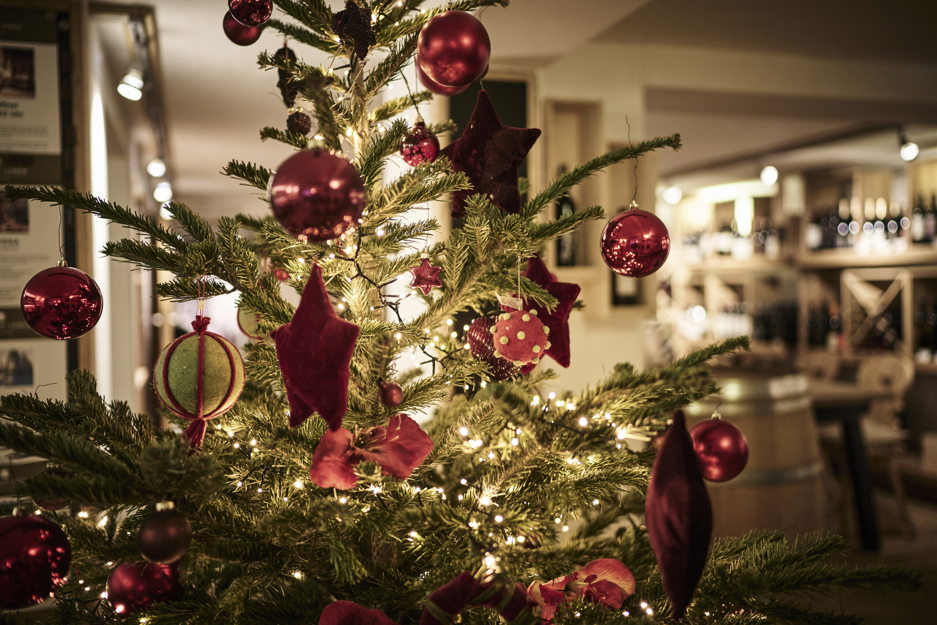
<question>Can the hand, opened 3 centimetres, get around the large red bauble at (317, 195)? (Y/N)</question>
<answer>N.</answer>
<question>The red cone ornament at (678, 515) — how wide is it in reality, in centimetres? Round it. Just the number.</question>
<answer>5</answer>
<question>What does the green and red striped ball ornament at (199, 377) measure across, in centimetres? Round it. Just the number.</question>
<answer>9</answer>
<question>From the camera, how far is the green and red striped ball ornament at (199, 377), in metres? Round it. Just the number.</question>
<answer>0.80</answer>
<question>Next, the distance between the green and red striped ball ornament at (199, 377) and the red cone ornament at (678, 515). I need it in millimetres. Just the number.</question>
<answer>451</answer>
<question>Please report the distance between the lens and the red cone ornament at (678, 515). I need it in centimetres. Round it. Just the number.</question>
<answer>67</answer>
